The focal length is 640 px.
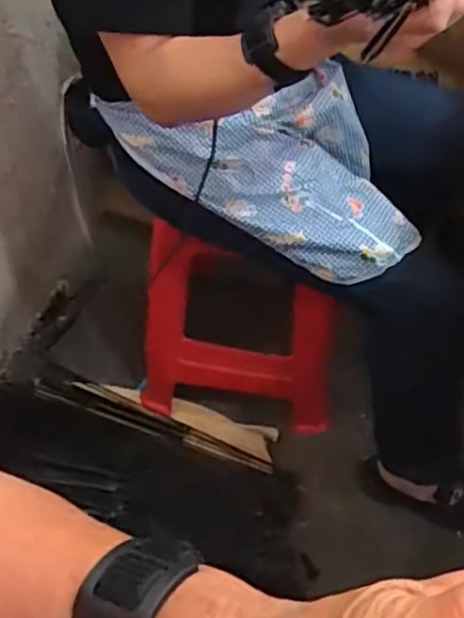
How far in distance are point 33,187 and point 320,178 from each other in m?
0.60

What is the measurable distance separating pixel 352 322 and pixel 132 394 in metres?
0.45

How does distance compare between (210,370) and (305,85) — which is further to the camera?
(210,370)

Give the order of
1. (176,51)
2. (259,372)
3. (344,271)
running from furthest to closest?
(259,372) > (344,271) > (176,51)

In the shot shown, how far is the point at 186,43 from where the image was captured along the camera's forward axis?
593 mm

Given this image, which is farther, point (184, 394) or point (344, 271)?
point (184, 394)

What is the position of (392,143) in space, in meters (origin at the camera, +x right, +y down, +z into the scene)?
(0.246, -0.254, 0.937)

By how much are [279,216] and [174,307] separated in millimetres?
331

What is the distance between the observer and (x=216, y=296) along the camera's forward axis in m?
1.06

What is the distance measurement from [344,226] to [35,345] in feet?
2.83

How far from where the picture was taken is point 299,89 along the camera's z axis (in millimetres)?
867

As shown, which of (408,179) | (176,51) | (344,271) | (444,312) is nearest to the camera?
(176,51)

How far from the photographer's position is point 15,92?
103.7 cm

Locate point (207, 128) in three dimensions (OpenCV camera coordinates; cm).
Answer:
(-3.0, -22.6, 78.7)

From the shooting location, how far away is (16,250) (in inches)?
49.35

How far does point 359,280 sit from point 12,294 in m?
0.73

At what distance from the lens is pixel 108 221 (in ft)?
5.01

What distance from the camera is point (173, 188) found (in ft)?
2.80

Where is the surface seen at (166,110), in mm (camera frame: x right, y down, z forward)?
(-66, -204, 652)

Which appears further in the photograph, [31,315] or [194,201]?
[31,315]

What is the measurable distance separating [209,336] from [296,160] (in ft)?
1.28

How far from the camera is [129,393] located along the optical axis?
129.6 centimetres

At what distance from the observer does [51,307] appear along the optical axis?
145.9 centimetres
